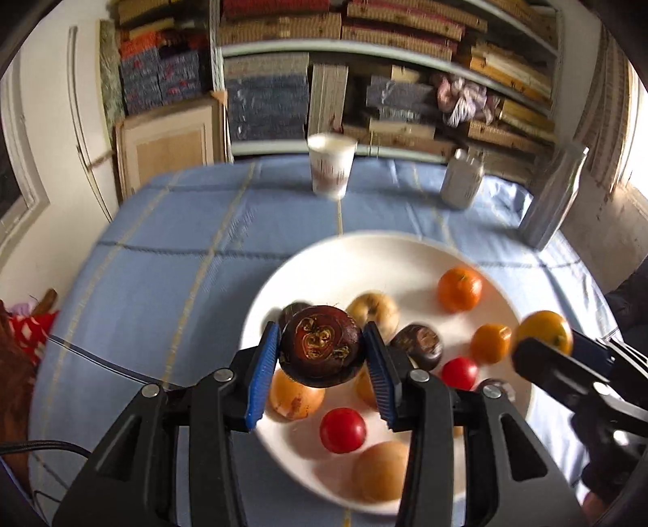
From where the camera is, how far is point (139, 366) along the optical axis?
0.575 ft

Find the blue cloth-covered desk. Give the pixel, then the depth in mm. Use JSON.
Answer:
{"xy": [170, 260], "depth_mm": 270}

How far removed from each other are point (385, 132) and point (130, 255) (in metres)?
1.161

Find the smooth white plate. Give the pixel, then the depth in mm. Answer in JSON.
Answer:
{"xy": [365, 251], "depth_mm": 254}

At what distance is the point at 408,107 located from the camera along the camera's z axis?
3.161ft

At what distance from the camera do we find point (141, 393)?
0.060 m

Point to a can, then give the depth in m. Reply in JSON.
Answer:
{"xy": [462, 178], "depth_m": 0.337}

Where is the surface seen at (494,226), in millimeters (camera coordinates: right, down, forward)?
(304, -72, 354)

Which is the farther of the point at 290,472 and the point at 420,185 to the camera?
the point at 420,185

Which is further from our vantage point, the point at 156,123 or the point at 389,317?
the point at 156,123

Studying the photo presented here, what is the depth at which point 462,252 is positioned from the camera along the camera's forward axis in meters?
0.301

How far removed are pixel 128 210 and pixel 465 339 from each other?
1.725 feet

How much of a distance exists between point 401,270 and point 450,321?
0.251ft

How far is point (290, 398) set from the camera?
142 millimetres

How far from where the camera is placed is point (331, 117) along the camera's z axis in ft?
3.448

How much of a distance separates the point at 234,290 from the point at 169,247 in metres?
0.129

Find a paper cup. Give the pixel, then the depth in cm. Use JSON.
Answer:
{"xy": [331, 166], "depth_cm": 33.1}

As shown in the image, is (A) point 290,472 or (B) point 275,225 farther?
(B) point 275,225

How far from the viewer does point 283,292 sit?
0.695 feet

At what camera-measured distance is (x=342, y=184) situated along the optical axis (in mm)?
361

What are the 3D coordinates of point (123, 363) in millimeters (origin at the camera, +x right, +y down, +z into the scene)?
(-192, 94, 173)
